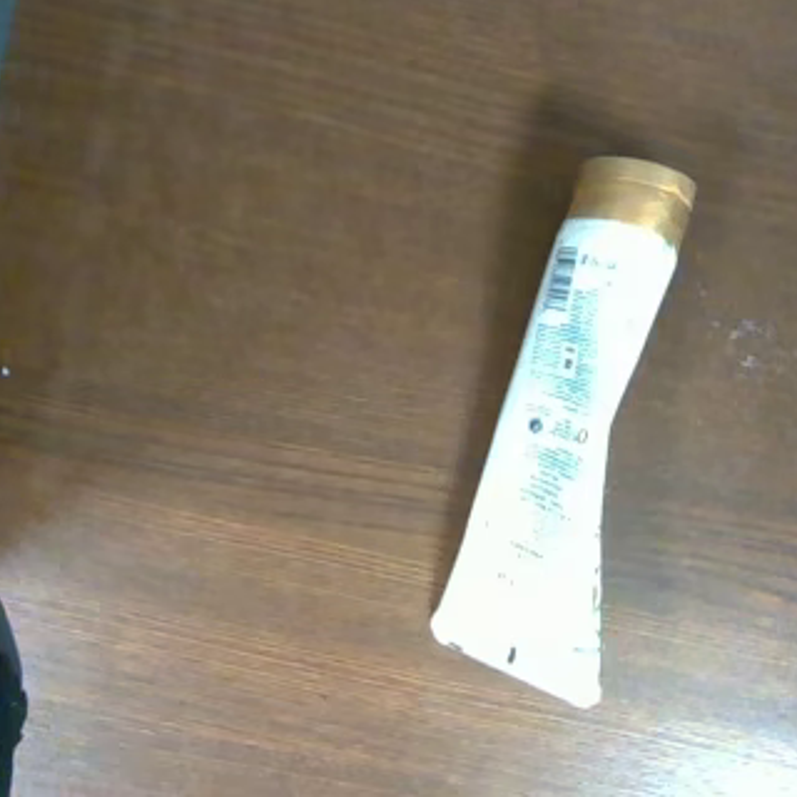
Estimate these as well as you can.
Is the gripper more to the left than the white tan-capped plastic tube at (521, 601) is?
yes
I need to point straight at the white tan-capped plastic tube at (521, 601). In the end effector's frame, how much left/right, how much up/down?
right: 41 mm and down: 161 mm
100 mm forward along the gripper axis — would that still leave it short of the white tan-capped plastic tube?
yes
